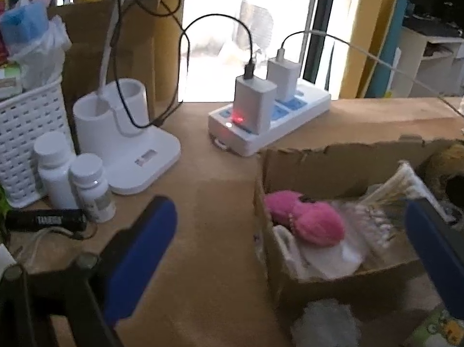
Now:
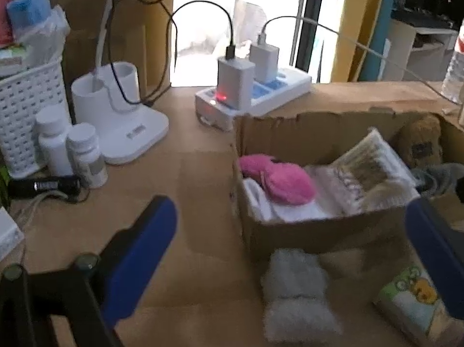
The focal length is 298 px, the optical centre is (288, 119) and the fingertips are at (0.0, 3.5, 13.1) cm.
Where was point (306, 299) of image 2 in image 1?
out of view
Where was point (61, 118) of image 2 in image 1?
[63, 149]
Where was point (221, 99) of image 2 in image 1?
[237, 121]
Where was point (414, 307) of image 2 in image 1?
out of view
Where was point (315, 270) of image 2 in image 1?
[349, 320]
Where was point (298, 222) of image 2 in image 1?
[335, 278]
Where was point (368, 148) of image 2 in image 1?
[400, 183]
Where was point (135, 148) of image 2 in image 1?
[145, 177]
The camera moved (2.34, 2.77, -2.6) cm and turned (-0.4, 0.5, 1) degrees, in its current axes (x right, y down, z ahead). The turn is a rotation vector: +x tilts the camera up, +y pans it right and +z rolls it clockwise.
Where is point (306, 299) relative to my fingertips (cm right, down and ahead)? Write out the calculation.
Match in image 1: out of view, so can't triangulate
Depth by eye ≈ 17.5 cm
Right of the camera ≈ 1.2 cm
Down from the camera ≈ 12.2 cm
From the fingertips = (right, down, depth) − fingertips = (1.2, 12.2, 17.5) − (0.0, 3.5, 13.1) = (1.2, 8.7, 4.4) cm
Would the fingertips close on that exact spot? no
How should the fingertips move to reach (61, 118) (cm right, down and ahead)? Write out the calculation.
Match in image 1: (63, 149)
Lens distortion: too large to triangulate
Depth by eye ≈ 22.3 cm
Right of the camera ≈ -21.6 cm
Down from the camera ≈ -0.1 cm
From the fingertips = (right, down, depth) − fingertips = (-21.6, -0.1, 22.3) − (0.0, 3.5, 13.1) = (-21.6, -3.6, 9.2) cm
Would the fingertips close on that exact spot? no
